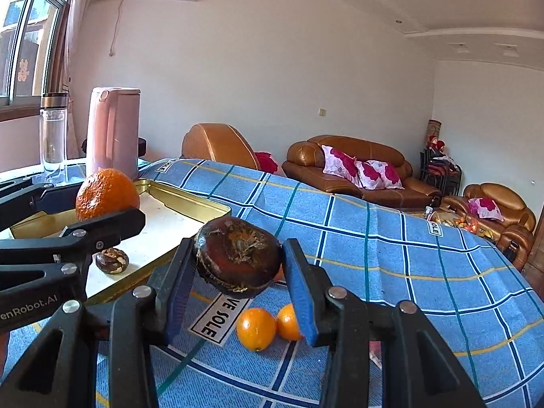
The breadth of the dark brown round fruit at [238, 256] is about 1.5 inches.
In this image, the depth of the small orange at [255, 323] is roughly 7.3 inches.
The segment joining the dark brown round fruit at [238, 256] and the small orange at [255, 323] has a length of 4.9 inches.
